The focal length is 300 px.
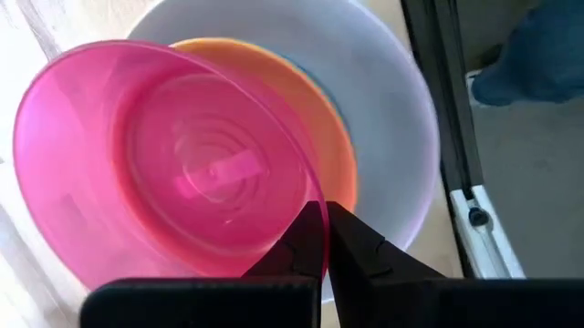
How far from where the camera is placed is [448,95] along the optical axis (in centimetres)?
17.4

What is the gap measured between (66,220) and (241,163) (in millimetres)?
79

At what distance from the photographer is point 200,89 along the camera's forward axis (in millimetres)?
117

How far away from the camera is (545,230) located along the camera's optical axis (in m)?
0.961

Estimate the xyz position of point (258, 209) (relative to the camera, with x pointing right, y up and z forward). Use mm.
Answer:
(-16, -19, 132)

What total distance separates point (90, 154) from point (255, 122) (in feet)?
0.242

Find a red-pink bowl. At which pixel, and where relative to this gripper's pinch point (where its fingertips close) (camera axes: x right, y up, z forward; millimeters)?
(174, 169), offset (-64, 18, 23)

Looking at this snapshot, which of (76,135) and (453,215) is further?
(453,215)

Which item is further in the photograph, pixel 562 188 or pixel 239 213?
pixel 562 188

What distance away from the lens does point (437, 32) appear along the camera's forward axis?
0.165 m

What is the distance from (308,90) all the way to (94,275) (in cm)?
12.1

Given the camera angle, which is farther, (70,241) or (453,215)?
(453,215)

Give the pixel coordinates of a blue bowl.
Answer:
(321, 80)

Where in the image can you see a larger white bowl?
[392, 119]

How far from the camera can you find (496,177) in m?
0.933

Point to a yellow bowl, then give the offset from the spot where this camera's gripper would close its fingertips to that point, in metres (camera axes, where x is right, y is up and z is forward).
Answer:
(315,119), offset (-0.002, 0.037, 0.005)

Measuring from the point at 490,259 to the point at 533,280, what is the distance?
170 mm

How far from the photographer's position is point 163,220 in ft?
0.461

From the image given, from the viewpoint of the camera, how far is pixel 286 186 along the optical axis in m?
0.123

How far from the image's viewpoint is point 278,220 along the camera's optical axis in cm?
12.9

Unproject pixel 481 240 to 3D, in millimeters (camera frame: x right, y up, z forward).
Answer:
(114, -44, 178)
